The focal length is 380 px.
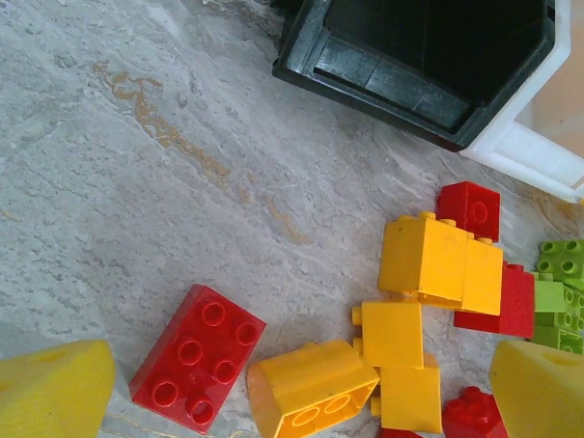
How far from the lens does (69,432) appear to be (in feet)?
0.255

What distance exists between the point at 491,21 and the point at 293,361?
0.206 m

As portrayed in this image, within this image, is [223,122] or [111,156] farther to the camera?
[223,122]

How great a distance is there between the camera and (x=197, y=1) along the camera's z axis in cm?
18.2

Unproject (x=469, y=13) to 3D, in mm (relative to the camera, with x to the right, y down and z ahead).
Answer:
(105, -121, 221)

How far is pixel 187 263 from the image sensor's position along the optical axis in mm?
166

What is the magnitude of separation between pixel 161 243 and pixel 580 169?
10.49 inches

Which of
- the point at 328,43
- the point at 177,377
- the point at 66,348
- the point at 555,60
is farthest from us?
the point at 555,60

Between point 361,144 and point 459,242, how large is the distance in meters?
0.077

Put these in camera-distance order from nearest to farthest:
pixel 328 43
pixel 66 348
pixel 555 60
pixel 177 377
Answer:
pixel 66 348 < pixel 177 377 < pixel 328 43 < pixel 555 60

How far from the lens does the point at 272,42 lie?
0.653 ft

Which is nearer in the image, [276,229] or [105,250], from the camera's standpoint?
[105,250]

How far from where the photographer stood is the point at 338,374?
0.518ft

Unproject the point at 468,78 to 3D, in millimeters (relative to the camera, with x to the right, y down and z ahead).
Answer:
(99, -79, 210)

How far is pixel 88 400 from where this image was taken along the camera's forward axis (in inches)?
3.32

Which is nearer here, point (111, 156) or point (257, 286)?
point (111, 156)

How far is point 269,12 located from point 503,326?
8.52 inches

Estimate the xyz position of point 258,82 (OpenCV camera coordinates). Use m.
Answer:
(-0.017, -0.069, 0.192)

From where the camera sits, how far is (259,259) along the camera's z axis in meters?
0.182

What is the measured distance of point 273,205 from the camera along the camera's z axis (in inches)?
7.43

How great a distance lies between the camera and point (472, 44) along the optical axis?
214 millimetres

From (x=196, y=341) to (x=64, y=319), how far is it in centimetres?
5.1

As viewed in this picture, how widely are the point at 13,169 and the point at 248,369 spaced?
126 millimetres
